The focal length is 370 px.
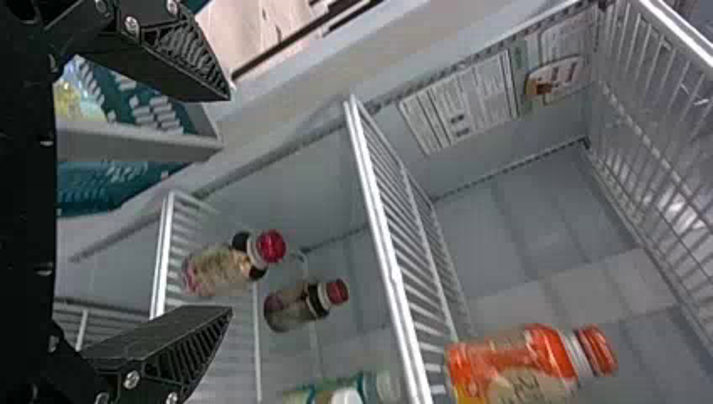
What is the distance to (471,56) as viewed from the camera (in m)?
0.417

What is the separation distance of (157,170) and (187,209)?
0.085 meters

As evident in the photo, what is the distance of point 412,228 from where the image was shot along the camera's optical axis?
0.457m

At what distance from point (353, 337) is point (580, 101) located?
535mm

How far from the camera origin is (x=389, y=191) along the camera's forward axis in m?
0.418

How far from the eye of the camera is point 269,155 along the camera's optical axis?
49.5 centimetres

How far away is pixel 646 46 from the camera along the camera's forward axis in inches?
13.42

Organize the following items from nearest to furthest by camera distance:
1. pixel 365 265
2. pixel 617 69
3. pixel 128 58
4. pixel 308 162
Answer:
1. pixel 128 58
2. pixel 617 69
3. pixel 308 162
4. pixel 365 265

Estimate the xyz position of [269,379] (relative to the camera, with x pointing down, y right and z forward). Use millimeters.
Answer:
(275, -141, 557)

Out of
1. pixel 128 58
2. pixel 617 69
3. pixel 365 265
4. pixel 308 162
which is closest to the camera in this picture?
pixel 128 58

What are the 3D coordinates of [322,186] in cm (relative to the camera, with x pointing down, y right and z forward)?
(-2.3, -6.3, 57.7)

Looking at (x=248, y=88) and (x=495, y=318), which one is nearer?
(x=248, y=88)

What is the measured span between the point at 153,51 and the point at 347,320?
2.068 feet

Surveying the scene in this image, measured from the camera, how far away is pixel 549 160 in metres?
0.634

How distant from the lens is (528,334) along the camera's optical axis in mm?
301

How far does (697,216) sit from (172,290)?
0.584 m

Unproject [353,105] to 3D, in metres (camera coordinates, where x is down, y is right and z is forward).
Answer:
(-0.105, -0.009, 0.403)

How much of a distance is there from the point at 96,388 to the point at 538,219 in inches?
25.20

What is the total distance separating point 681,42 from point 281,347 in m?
0.638

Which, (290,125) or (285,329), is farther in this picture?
(285,329)

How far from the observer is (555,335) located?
297mm

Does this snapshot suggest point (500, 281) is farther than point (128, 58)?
Yes

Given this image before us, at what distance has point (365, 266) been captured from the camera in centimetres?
71.3
